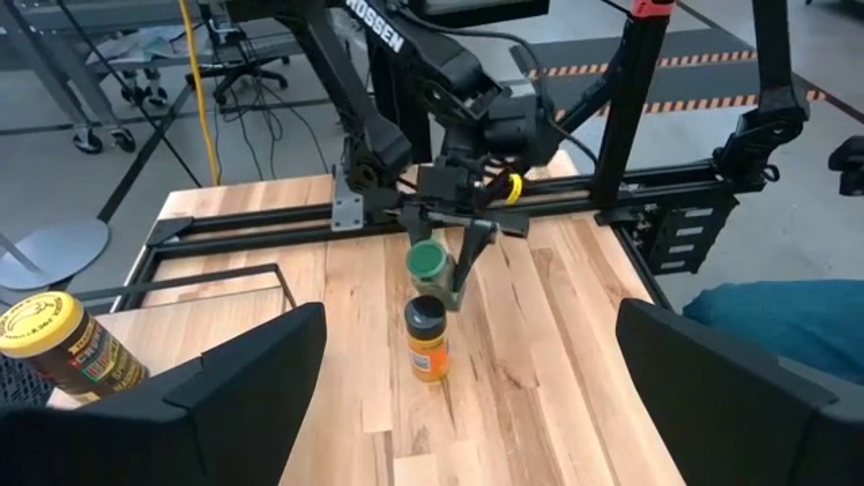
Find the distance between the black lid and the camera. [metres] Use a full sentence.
The black lid has a depth from the camera of 0.467 metres.

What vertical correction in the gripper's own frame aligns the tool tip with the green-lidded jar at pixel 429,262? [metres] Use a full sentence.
In the tool frame, the vertical correction needed to align with the green-lidded jar at pixel 429,262 is 0.122 metres down.

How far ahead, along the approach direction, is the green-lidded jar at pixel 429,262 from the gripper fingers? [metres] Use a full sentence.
The approach-axis offset between the TCP and the green-lidded jar at pixel 429,262 is 0.346 metres.

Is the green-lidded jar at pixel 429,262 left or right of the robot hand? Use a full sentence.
In this image, the green-lidded jar at pixel 429,262 sits on the gripper's left.

